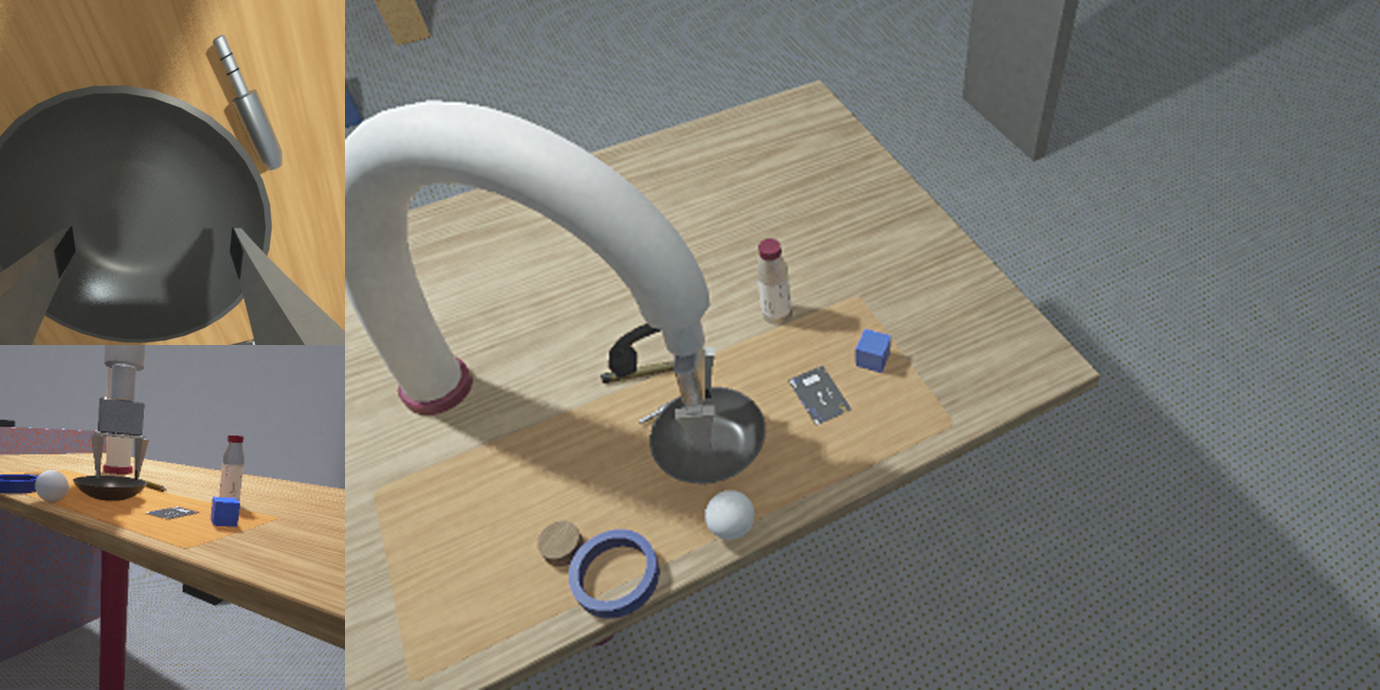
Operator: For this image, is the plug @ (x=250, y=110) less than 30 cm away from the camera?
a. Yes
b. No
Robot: a
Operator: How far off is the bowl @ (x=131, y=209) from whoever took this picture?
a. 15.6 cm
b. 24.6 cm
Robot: a
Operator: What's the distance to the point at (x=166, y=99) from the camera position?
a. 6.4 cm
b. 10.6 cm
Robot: b
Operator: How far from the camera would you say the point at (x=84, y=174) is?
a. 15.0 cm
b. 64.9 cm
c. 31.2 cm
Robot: a
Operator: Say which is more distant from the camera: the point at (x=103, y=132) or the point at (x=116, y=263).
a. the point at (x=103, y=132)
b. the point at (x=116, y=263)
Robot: b
